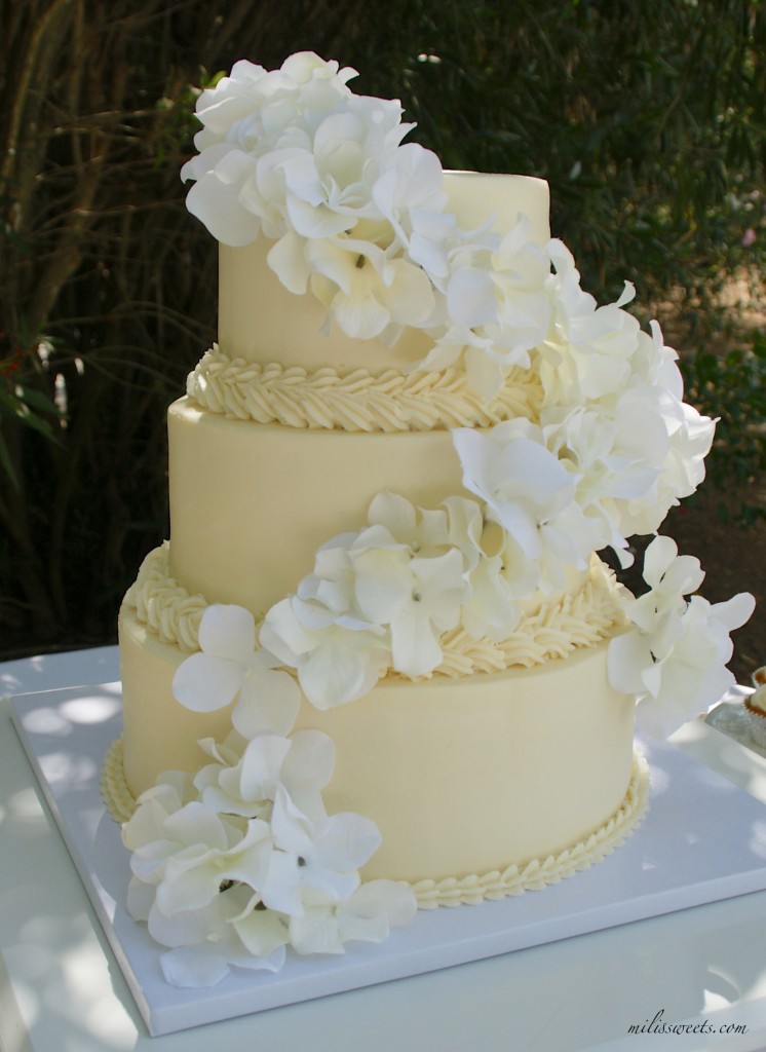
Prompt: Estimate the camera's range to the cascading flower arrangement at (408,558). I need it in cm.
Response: 84.7

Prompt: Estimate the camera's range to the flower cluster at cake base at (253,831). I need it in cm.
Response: 85.0

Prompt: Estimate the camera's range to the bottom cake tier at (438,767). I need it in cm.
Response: 88.7

